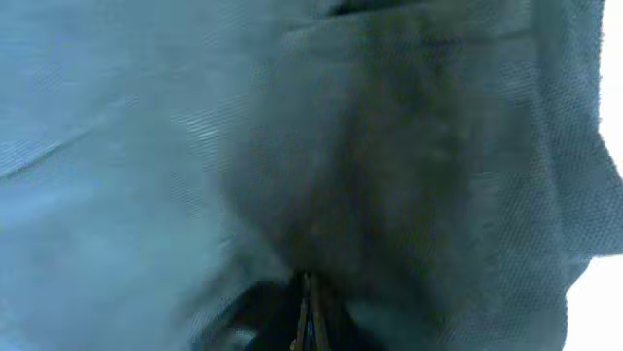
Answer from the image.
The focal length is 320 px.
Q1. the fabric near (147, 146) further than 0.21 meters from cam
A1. nope

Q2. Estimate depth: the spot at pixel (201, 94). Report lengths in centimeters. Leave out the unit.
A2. 9.4

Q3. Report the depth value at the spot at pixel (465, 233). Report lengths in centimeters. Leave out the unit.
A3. 9.4

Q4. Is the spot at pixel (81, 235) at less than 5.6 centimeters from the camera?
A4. nope

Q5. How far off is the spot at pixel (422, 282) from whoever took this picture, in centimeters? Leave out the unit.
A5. 9.7

